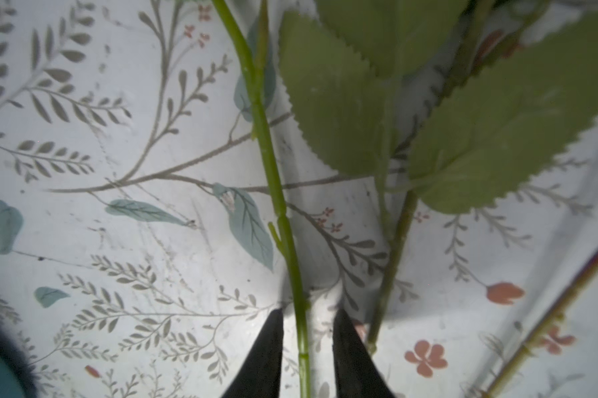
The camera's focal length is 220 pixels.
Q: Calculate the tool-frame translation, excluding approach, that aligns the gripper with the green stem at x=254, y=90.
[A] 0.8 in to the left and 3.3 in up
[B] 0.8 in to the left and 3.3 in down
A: A
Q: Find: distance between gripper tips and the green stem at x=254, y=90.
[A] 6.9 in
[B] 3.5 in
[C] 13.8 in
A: B
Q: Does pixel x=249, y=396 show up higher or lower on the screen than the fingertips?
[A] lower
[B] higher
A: A
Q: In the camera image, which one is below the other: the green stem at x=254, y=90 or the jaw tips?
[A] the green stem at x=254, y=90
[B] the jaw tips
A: B
